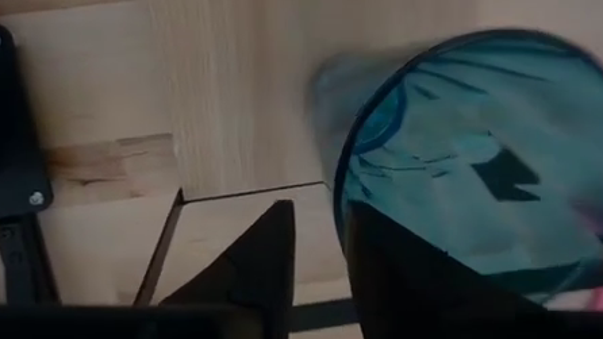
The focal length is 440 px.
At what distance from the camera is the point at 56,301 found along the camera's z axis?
0.332 metres

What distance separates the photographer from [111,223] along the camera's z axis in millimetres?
327

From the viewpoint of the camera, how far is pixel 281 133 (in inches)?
10.82

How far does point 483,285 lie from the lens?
6.6cm

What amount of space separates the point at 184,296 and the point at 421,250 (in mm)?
40

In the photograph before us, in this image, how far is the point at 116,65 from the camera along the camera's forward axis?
0.951 feet

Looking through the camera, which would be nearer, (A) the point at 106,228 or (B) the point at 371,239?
(B) the point at 371,239

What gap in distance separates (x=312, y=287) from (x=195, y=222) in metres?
0.112

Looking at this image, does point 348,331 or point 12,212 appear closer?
point 12,212

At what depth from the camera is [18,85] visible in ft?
0.870

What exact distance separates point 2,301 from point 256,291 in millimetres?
352

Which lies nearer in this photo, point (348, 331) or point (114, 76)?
point (114, 76)

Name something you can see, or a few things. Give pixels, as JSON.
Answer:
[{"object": "teal cup", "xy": [480, 143]}]

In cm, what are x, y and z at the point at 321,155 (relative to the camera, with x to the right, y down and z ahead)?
(1.2, -0.9, 28.3)

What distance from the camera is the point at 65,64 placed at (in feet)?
0.935

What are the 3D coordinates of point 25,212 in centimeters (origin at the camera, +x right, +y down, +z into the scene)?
(-18.7, 2.9, 28.7)

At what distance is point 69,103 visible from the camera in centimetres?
29.3

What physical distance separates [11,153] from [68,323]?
29.5cm
